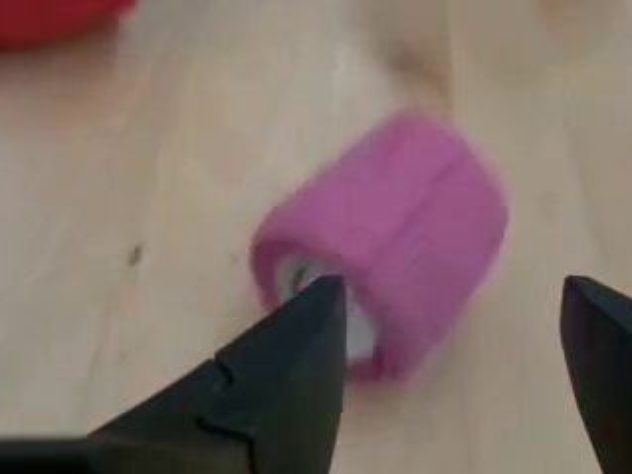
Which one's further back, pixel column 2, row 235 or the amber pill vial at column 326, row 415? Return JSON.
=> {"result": null}
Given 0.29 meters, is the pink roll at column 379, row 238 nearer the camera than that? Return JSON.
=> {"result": true}
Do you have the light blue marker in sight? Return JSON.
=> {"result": false}
